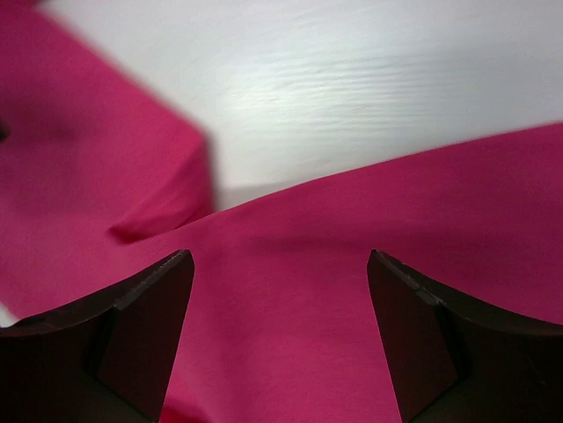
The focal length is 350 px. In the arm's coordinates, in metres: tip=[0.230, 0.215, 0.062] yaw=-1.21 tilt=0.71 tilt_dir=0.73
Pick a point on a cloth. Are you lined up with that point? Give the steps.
Cloth: at (280, 341)
Spot straight below the gripper: (309, 226)
Error right in the image ≈ -0.019 m
Error up in the image ≈ -0.078 m
Image right, in the arm's axes = (cos(yaw), sin(yaw)) = (cos(-1.21), sin(-1.21)) = (0.353, -0.936)
Image up, in the arm's axes = (-sin(yaw), cos(yaw)) = (0.936, 0.353)
Move = error right × image right + error up × image up = -0.019 × (0.353, -0.936) + (-0.078) × (0.936, 0.353) = (-0.080, -0.010) m
New position = tip + move = (0.230, 0.215) + (-0.080, -0.010) = (0.150, 0.205) m
Length of the move = √((-0.080)² + (-0.010)²) = 0.081 m
Lined up (within 0.02 m)? 0.081 ≥ 0.02, so no
